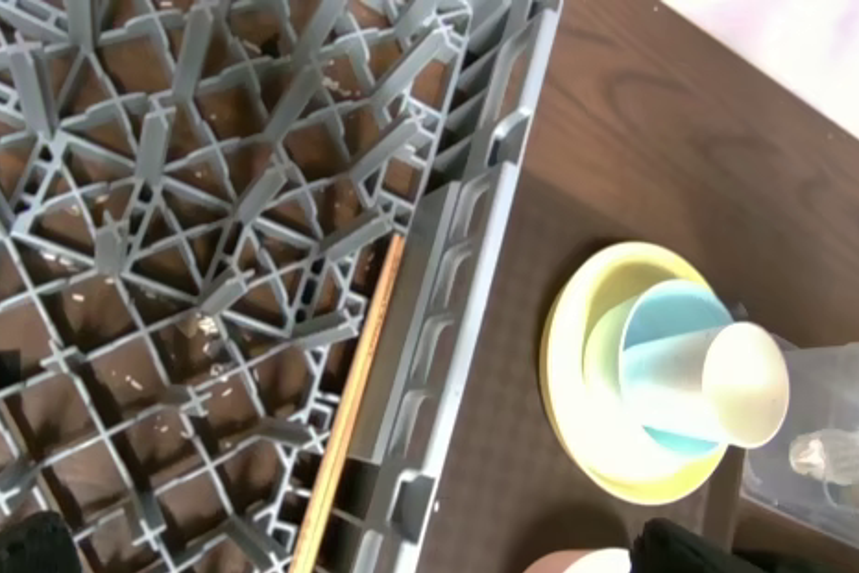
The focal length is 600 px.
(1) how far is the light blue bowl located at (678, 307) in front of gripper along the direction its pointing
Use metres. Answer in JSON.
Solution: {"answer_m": 0.305}
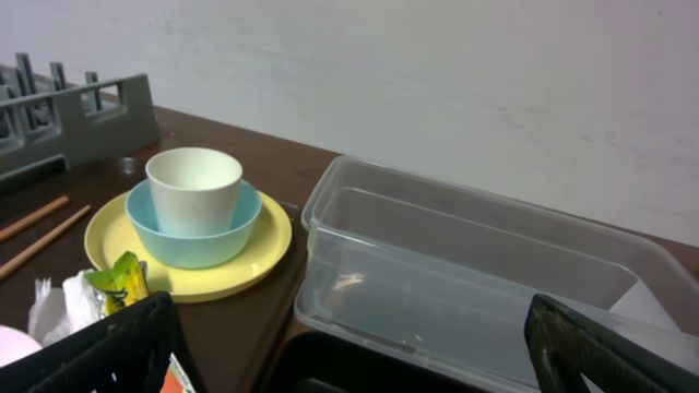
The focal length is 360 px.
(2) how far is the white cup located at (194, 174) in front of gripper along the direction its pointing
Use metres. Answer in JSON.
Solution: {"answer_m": 0.230}
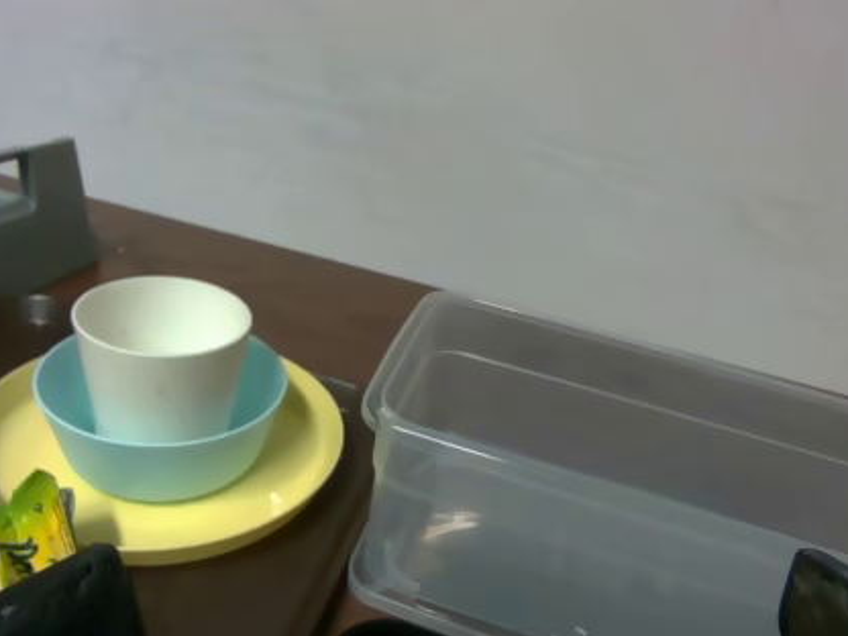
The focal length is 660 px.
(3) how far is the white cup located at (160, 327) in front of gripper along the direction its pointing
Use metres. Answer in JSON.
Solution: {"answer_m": 0.229}
